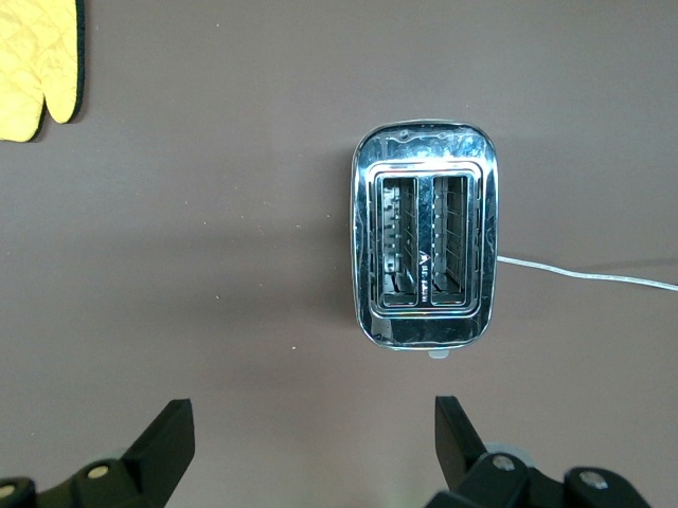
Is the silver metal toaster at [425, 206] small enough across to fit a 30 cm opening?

yes

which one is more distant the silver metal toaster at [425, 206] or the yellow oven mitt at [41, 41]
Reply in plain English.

The yellow oven mitt lies farther out.

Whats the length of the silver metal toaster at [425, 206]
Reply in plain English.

24.3 cm end to end.

